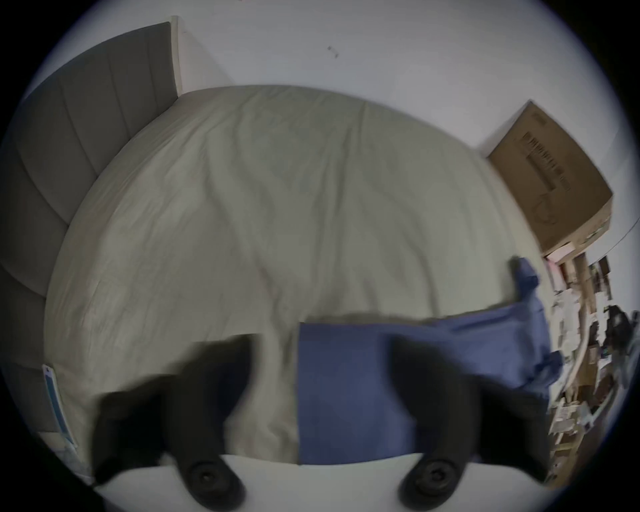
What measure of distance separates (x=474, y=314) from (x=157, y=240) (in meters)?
0.42

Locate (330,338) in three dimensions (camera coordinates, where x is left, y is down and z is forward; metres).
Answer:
(-0.009, 0.073, 0.161)

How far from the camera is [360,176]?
269 mm

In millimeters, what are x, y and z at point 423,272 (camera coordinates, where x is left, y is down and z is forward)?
(-127, 20, 211)

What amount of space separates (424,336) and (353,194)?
0.20 m

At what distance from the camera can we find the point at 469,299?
20.7 centimetres

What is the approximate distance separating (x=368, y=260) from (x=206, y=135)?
14.06 inches

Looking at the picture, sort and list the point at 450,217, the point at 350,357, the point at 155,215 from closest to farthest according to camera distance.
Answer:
the point at 350,357, the point at 155,215, the point at 450,217

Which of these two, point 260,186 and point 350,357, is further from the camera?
point 260,186

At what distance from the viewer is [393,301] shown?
0.618 feet

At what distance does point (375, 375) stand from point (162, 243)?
26.6 centimetres

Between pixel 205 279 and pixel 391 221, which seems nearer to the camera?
pixel 205 279

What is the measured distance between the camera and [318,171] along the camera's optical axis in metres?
0.26

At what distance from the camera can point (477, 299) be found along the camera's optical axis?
0.21 metres

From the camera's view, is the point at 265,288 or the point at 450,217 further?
the point at 450,217

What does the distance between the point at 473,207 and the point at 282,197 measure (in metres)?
0.39

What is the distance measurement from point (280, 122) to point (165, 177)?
0.774ft

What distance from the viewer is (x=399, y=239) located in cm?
22.7

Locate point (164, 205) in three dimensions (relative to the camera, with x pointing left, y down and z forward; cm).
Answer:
(20.9, -6.9, 19.1)

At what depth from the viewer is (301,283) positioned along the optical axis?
181 millimetres

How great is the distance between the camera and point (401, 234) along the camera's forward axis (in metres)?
0.23

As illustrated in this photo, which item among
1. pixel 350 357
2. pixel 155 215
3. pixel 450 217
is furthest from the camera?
pixel 450 217

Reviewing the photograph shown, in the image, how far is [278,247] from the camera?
0.634 feet
